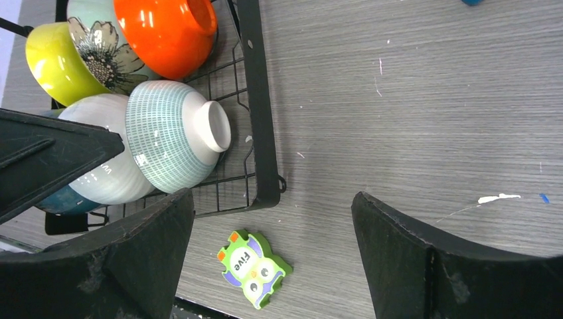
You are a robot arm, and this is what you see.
Quick question: does the dish rack at pixel (243, 186) need to move left to line up with the motionless gripper?
[A] Yes
[B] No
Answer:
B
Which 3D move takes the green toy at pixel (257, 270) to the white bowl at pixel (176, 123), stated as camera left/right, up/down and forward/back distances?
[A] left by 64 mm; up by 137 mm; back by 38 mm
[B] left by 64 mm; down by 137 mm; back by 38 mm
[C] right by 64 mm; up by 137 mm; back by 38 mm
[D] right by 64 mm; down by 137 mm; back by 38 mm
Answer:
A
In the picture, does the path from the dish rack at pixel (243, 186) to the white bowl at pixel (176, 123) go down or up?
[A] down
[B] up
Answer:
B
